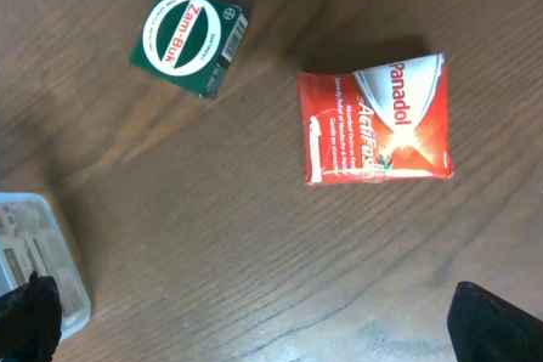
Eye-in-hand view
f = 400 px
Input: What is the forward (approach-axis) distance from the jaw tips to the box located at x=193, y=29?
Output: roughly 20.3 cm
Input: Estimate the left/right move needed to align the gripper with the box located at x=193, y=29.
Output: left 4.1 cm
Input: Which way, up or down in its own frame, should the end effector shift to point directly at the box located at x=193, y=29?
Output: up
